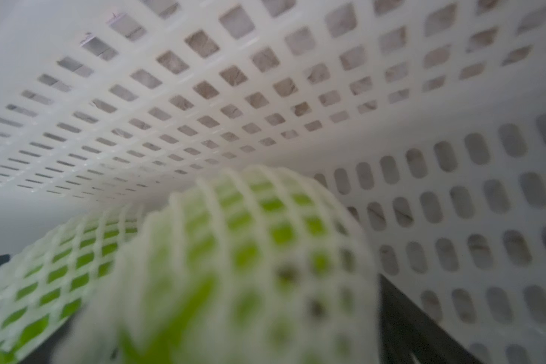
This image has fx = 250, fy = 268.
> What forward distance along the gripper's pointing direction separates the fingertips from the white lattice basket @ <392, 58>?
0.4 in.
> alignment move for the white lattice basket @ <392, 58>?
1.6 in to the right, 3.0 in up.
